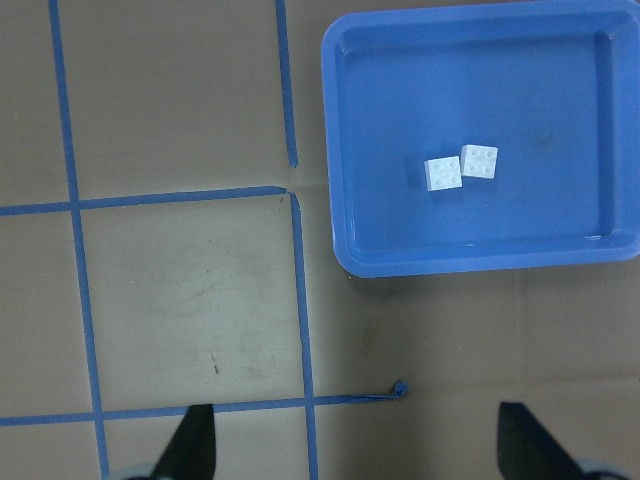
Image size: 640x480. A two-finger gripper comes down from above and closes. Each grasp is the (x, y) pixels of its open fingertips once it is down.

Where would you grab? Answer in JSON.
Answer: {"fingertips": [[451, 139], [464, 194]]}

